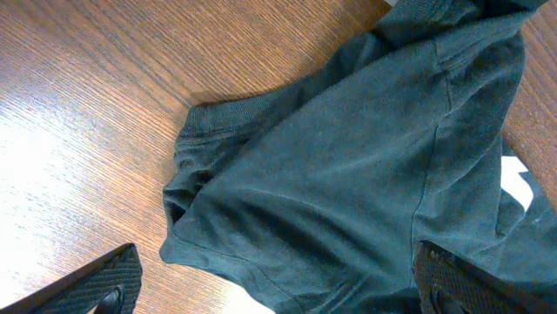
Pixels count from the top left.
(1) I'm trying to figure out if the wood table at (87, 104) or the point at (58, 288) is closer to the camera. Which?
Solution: That's the point at (58, 288).
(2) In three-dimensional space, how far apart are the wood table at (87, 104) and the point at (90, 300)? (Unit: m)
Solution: That's roughly 0.165 metres.
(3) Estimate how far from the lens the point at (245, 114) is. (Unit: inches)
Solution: 7.9 inches, roughly.
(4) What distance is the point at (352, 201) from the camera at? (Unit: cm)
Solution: That's 22.2 centimetres.
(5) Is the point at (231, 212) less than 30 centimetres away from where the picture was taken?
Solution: Yes
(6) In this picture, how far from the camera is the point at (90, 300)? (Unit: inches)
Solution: That's 2.8 inches.
